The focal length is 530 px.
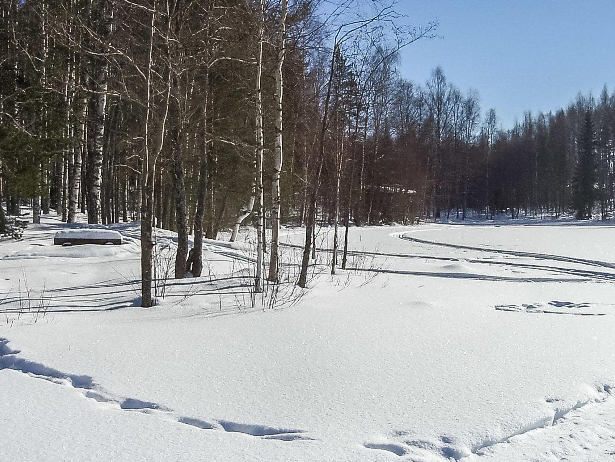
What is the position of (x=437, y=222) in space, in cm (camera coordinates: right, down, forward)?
(1173, -77, 4731)

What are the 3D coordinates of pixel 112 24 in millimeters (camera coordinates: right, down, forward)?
(-3538, -3755, 9747)

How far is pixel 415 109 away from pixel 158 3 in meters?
47.2

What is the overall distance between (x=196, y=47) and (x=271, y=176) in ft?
7.87

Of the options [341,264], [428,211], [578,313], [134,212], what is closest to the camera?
[578,313]

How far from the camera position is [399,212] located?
3972cm

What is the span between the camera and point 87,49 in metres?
7.37

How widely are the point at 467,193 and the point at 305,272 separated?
4980 centimetres

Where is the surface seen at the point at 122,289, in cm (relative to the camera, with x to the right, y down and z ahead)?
(-305, 97, 895)

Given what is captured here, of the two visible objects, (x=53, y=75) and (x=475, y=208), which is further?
(x=475, y=208)

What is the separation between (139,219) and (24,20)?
1794cm

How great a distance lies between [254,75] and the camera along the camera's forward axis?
10.6 metres

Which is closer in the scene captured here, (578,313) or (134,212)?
(578,313)

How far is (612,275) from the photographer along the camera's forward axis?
36.7 feet

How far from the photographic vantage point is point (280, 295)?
786 cm

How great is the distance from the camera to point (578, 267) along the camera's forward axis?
12856 millimetres

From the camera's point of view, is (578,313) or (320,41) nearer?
(578,313)

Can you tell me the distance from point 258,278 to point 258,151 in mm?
2059

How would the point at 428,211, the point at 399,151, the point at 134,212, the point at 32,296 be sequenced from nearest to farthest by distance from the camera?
the point at 32,296 → the point at 134,212 → the point at 399,151 → the point at 428,211

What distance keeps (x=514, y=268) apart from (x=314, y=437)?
10981mm

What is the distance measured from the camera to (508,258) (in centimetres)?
1548

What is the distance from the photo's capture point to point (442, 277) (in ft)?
36.8

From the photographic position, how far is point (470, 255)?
1657cm
